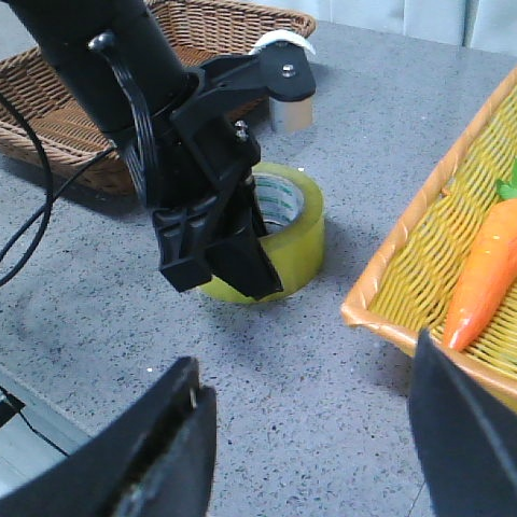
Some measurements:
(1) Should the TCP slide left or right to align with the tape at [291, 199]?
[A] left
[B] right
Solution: A
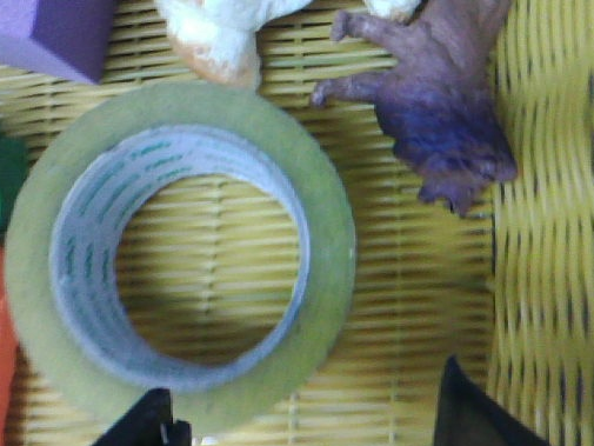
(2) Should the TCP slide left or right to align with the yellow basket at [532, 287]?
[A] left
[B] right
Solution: B
